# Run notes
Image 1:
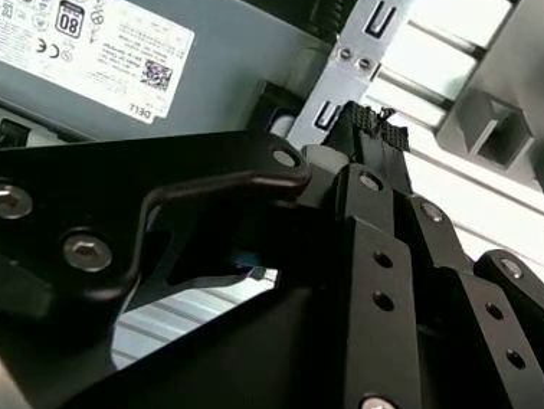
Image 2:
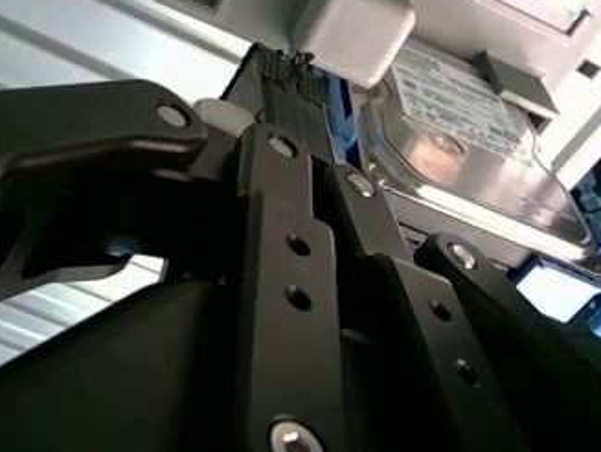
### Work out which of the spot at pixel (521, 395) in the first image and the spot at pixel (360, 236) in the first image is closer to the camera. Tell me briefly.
Should be the spot at pixel (521, 395) in the first image.

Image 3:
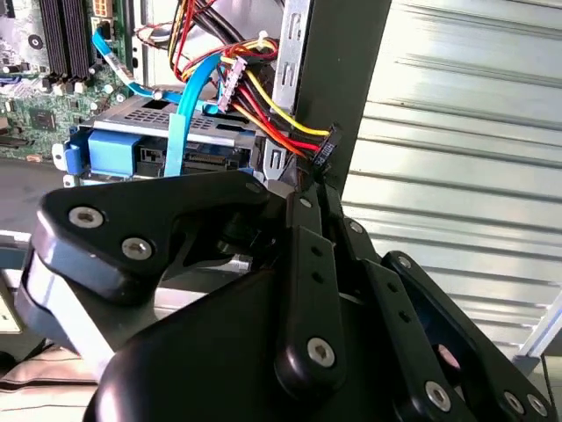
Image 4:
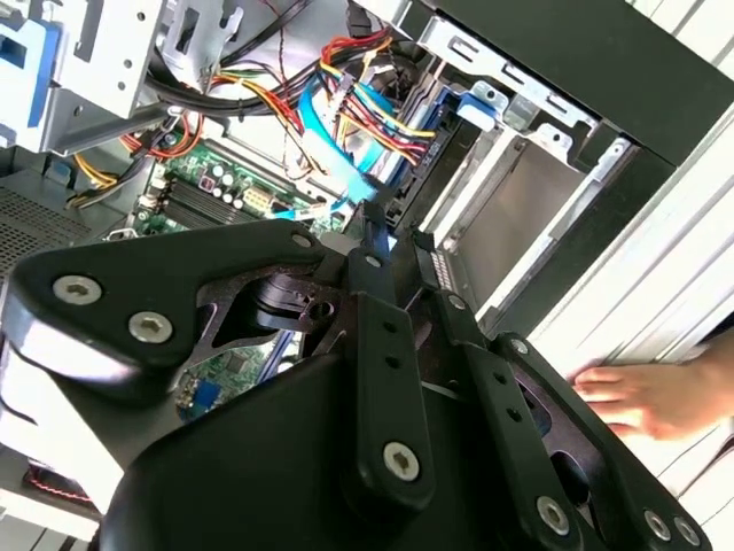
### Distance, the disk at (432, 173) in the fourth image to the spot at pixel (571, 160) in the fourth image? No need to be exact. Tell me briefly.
Looks like 0.06 m.

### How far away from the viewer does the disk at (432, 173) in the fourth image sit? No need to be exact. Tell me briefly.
Around 0.22 m.

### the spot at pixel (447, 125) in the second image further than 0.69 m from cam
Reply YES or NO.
NO

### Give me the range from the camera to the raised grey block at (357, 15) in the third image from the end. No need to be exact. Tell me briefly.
Depth: 0.21 m.

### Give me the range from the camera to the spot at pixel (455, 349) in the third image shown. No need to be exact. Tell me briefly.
Looks like 0.10 m.

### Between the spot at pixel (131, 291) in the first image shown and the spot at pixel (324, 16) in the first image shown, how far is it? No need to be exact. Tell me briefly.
0.17 m

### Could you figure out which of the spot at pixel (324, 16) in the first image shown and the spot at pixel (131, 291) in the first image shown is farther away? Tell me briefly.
The spot at pixel (324, 16) in the first image shown is deeper.

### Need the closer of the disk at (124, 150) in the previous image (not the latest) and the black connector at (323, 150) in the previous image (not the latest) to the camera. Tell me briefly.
The closer one is the black connector.

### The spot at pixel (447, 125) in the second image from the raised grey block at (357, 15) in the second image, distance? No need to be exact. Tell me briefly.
The distance is about 0.09 m.

